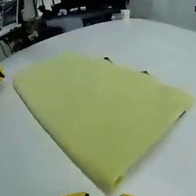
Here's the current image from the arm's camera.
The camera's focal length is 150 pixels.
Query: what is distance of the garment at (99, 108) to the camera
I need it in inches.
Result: 9.2 in
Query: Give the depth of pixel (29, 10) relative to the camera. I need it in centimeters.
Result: 464.9 cm
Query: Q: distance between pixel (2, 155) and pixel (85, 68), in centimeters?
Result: 25.5 cm
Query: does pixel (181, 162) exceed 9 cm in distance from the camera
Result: Yes
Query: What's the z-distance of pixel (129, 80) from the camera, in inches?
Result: 11.3 in
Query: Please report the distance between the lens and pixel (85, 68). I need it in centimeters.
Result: 35.1 cm
